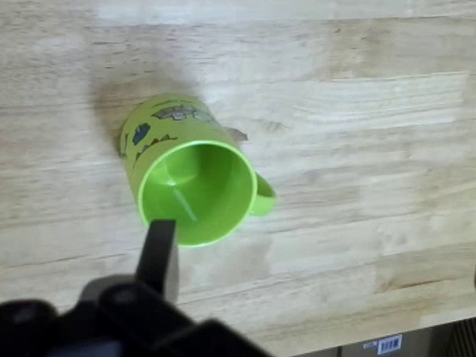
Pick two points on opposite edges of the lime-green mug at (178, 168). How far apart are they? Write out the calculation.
Real size ~ 12.3 cm
Endpoints: (132, 110), (229, 232)
Size in pixels = sqrt((229 - 132)**2 + (232 - 110)**2) = 156 px
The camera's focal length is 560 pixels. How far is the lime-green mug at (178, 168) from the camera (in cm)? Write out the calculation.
Distance from the camera = focal length * real size / size in pixels = 560 * 12.3 / 156 = 44.2 cm
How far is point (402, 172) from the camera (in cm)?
56.5
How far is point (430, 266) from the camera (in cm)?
64.2
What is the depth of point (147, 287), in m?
0.118
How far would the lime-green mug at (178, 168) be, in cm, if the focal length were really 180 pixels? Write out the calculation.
Distance from the camera = focal length * real size / size in pixels = 180 * 12.3 / 156 = 14.2 cm
